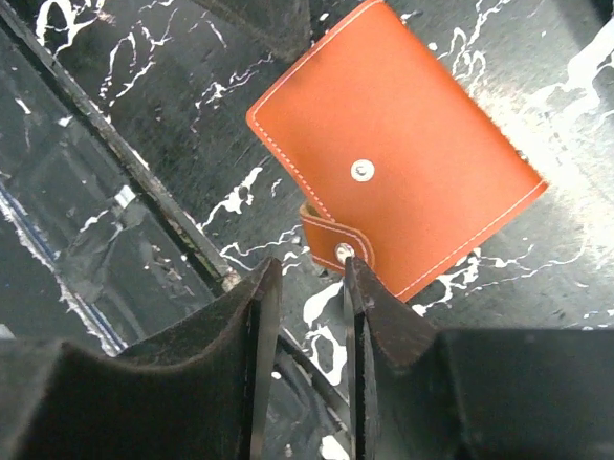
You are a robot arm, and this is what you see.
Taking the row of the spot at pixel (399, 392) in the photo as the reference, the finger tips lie above it.
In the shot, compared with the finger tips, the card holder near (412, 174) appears higher.
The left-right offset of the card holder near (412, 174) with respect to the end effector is 4.0 cm to the right.
